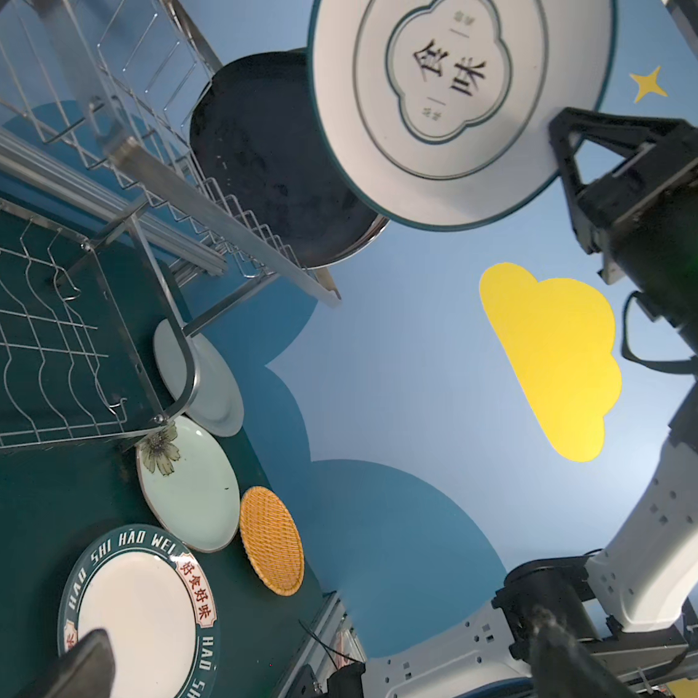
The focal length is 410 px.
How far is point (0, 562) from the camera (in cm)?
34.2
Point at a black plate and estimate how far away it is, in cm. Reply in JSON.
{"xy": [272, 165], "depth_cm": 37.2}
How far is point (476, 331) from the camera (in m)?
0.75
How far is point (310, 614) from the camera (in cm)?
72.6
